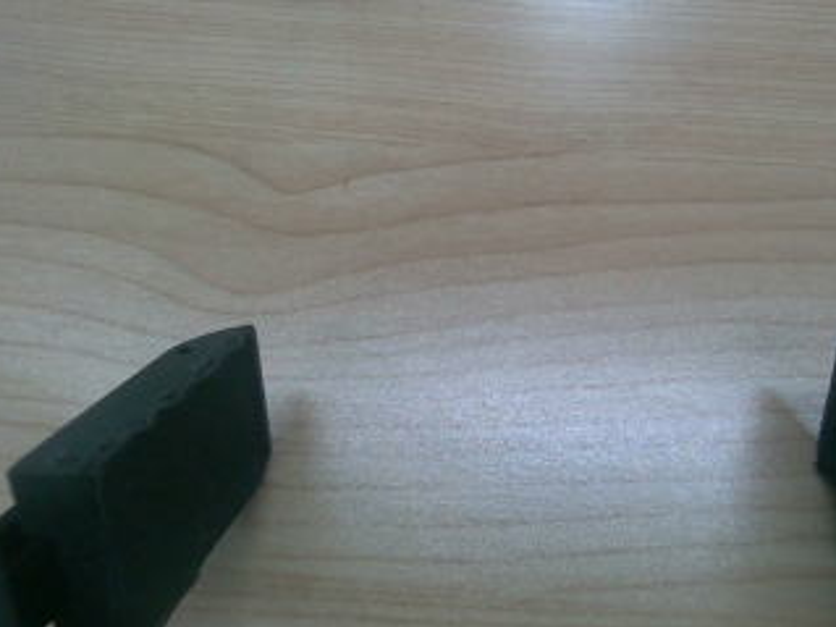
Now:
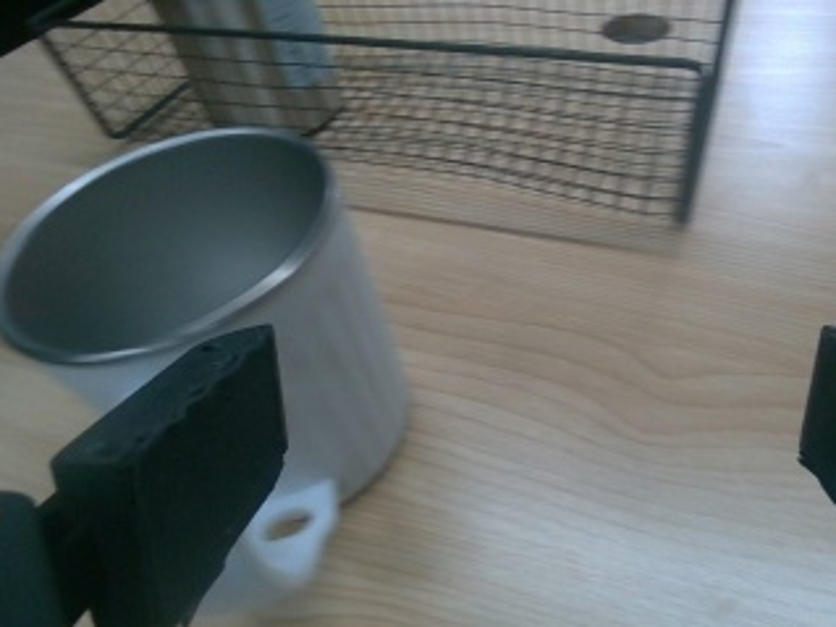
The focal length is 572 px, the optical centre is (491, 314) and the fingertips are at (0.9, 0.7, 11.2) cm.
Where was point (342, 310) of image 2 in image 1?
out of view
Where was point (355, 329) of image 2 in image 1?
out of view
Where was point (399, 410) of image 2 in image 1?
out of view
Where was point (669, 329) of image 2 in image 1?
[301, 111]
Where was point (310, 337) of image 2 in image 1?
out of view
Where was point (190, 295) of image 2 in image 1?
out of view
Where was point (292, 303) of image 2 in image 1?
out of view
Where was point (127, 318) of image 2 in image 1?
out of view
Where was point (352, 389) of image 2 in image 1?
out of view
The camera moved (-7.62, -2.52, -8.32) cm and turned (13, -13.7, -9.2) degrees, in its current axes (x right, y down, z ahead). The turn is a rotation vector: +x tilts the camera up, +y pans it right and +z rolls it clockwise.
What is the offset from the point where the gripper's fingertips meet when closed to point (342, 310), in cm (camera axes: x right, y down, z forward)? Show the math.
Match in image 1: out of view, so can't triangulate
Estimated depth: about 14.8 cm
Right of the camera = (x - centre x) * depth / focal length = (342 - 491) * 14.8 / 572 = -3.9 cm
Down from the camera = (y - centre y) * depth / focal length = (310 - 314) * 14.8 / 572 = -0.1 cm
From the fingertips = (right, down, depth) - fingertips = (-3.9, -0.1, 14.8) - (0.9, 0.7, 11.2) = (-4.8, -0.8, 3.6) cm
Between the fingers? no
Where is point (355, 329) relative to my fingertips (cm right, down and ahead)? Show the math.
Match in image 1: out of view, so can't triangulate
Estimated depth: about 15.6 cm
Right of the camera = (x - centre x) * depth / focal length = (355 - 491) * 15.6 / 572 = -3.7 cm
Down from the camera = (y - centre y) * depth / focal length = (329 - 314) * 15.6 / 572 = 0.4 cm
From the fingertips = (right, down, depth) - fingertips = (-3.7, 0.4, 15.6) - (0.9, 0.7, 11.2) = (-4.6, -0.3, 4.4) cm
Between the fingers? no
